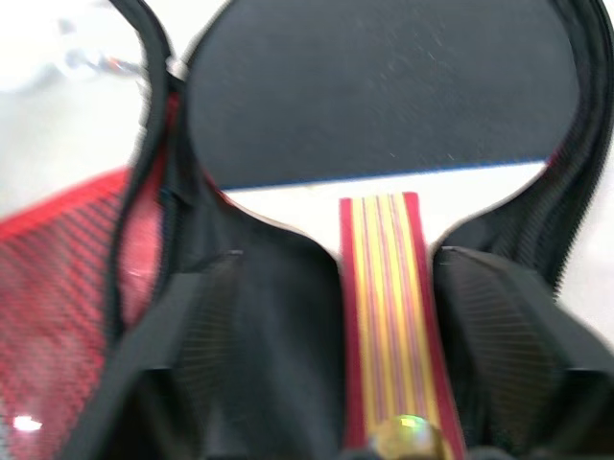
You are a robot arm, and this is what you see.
1. What's the range from the camera to the spot at pixel (x=336, y=415)?
Looks like 104 millimetres.
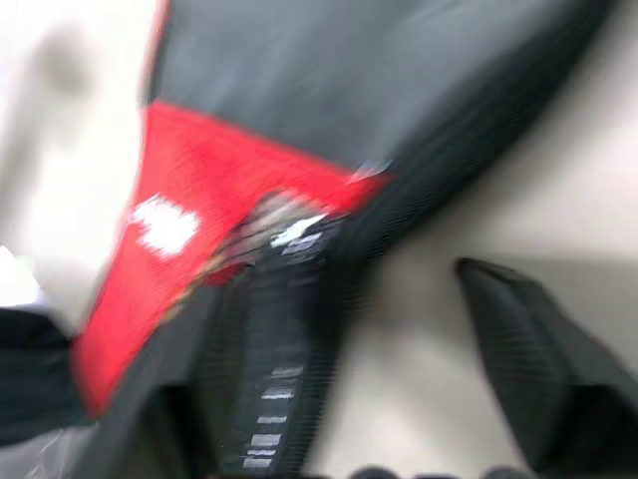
2. What's the range from the camera to the spot at pixel (x=576, y=123)?
Looks like 89 millimetres.
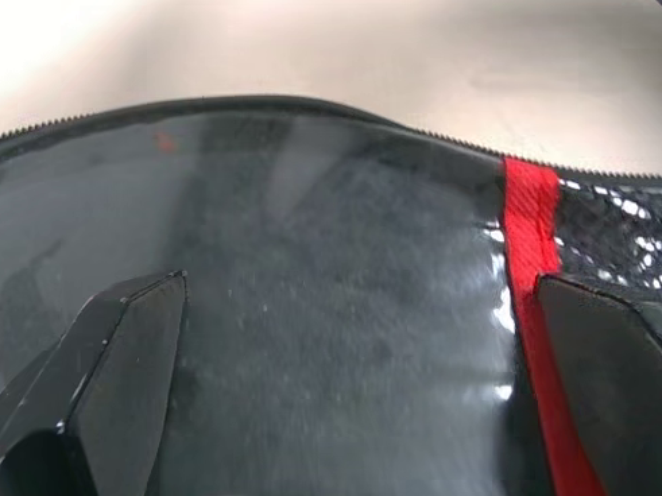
3. What's the range from the camera to the spot at pixel (x=511, y=473)?
Looks like 88 millimetres.
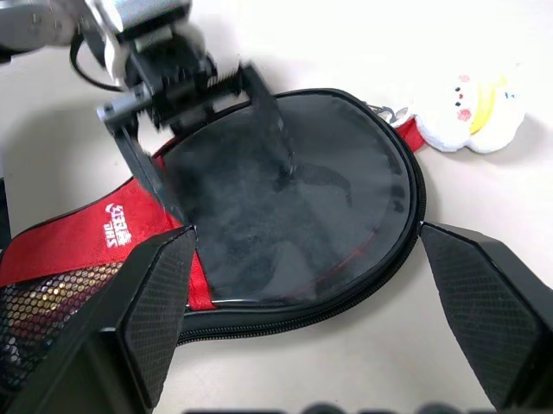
4. What's the range from the camera to the spot at pixel (x=123, y=213)?
Looks like 220 millimetres.
